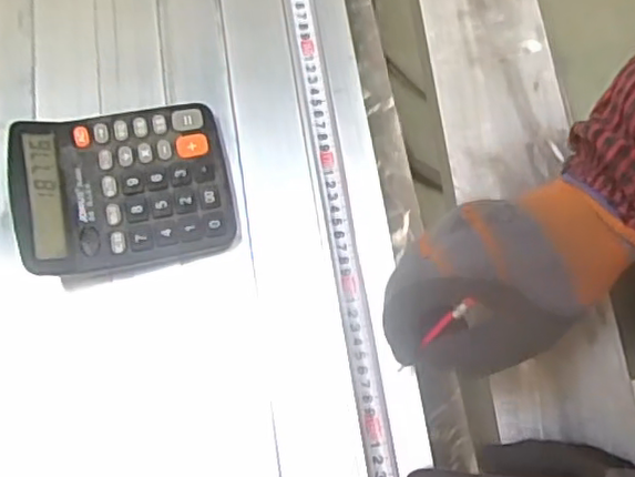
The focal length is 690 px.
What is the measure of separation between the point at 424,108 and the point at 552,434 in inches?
40.80

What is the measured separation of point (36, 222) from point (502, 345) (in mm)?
317

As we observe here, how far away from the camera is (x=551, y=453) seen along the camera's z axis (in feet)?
1.412

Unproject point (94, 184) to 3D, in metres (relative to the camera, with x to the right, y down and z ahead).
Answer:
(-0.159, -0.038, 0.497)

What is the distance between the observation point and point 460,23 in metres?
0.563

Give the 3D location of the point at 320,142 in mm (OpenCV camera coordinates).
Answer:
(3, -73, 523)

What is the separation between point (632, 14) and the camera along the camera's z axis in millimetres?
1446

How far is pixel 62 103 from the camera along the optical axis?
54.8cm

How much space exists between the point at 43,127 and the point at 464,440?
513 mm

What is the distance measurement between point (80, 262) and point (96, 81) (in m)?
0.166

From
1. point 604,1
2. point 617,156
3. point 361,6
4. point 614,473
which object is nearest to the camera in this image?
point 617,156

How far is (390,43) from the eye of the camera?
1.437m

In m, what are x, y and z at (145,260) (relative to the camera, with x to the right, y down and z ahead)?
(-0.120, 0.015, 0.484)

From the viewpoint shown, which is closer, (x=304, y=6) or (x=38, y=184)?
(x=38, y=184)

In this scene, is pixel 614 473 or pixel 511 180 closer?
pixel 614 473

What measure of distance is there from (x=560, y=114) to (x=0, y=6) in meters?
0.464

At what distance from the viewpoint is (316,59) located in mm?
542

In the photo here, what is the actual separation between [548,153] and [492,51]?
97mm

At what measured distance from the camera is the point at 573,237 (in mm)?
405

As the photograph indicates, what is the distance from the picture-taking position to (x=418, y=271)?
38.8cm

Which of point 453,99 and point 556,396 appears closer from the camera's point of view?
point 556,396

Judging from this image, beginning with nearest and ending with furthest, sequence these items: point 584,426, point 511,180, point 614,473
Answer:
point 614,473, point 584,426, point 511,180

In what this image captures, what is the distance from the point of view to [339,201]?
0.510m
